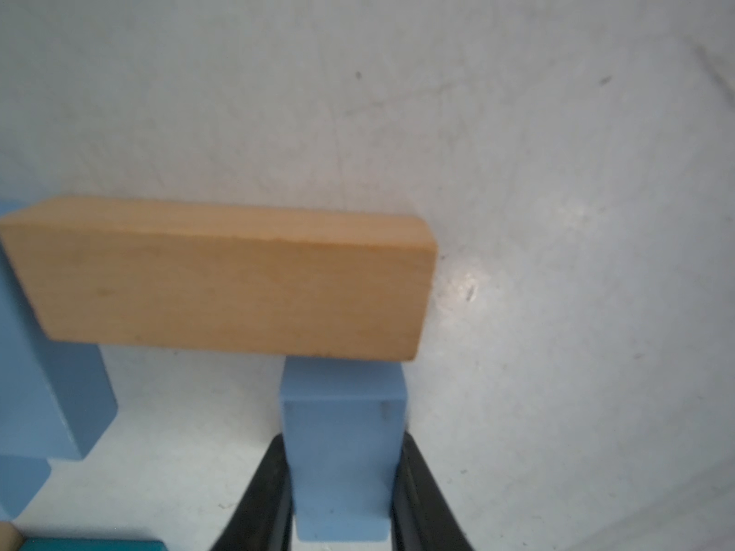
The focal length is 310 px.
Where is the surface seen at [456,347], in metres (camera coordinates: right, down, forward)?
(0.023, 0.017, 0.082)

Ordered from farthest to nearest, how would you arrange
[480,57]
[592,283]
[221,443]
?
1. [221,443]
2. [592,283]
3. [480,57]

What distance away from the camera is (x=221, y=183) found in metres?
0.060

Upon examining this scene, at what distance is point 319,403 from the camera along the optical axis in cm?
6.6

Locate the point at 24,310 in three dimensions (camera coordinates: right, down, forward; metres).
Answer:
(-0.068, 0.006, 0.056)

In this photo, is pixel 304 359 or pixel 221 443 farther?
pixel 221 443

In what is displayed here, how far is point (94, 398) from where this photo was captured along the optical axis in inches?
3.04

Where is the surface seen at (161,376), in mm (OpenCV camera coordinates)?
(-58, 27, 83)

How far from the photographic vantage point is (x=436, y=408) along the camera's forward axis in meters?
0.092

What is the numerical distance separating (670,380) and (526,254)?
0.059 metres

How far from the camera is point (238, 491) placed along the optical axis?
0.354ft

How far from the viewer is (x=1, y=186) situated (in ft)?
0.190

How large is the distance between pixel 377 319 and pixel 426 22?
4.7 cm

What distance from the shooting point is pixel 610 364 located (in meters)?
0.086

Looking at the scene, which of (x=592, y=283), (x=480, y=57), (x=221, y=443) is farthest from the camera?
(x=221, y=443)

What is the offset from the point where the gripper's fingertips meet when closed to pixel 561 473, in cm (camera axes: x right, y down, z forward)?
(7.0, 1.0, 1.2)

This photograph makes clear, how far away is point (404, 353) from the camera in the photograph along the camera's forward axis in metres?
0.062

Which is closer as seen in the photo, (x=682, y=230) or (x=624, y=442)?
(x=682, y=230)

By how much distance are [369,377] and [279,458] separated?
0.112 feet

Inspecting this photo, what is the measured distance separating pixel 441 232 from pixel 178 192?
0.180 feet

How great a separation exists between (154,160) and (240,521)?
0.230 feet

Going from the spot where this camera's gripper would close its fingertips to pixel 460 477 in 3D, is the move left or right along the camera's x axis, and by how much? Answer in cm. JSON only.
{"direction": "right", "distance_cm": 3.8}

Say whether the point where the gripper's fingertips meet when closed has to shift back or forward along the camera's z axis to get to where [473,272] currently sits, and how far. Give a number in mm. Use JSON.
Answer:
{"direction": "back", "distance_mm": 23}

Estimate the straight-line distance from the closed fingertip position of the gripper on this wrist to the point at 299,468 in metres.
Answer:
0.022

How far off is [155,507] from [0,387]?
7.8cm

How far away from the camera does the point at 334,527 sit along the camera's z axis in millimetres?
89

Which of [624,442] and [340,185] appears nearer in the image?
[340,185]
